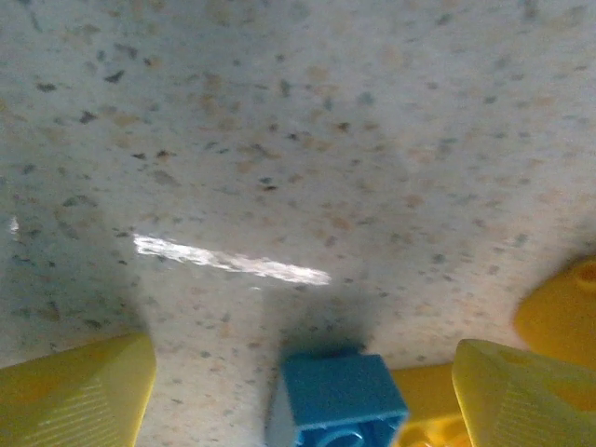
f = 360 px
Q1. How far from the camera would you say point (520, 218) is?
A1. approx. 10.1 centimetres

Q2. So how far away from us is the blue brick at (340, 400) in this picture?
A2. approx. 9.5 centimetres

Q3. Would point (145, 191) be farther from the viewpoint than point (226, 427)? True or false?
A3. false

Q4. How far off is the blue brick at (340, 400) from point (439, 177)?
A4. approx. 6.3 centimetres

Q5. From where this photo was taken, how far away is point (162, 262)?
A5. approx. 8.2 centimetres

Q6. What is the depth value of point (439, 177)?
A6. approx. 8.7 centimetres

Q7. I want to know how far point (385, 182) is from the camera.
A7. approx. 8.5 centimetres

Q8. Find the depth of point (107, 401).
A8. approx. 7.3 centimetres

